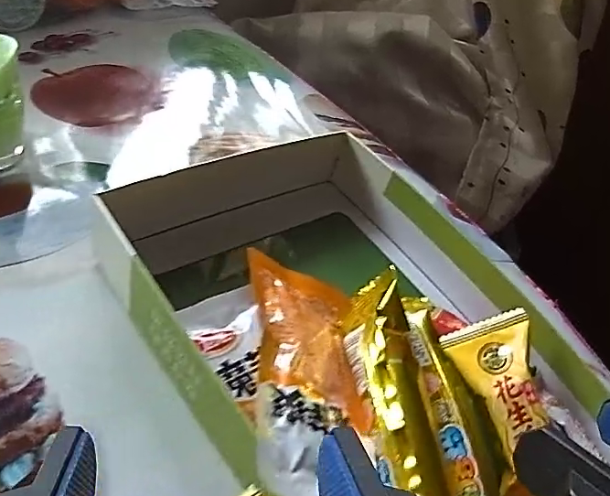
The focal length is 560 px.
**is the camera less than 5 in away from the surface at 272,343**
No.

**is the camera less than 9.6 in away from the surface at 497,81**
No.

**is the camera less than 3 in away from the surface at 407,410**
No.

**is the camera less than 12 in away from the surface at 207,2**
No.

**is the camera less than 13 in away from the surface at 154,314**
Yes.

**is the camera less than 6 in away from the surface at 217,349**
No.

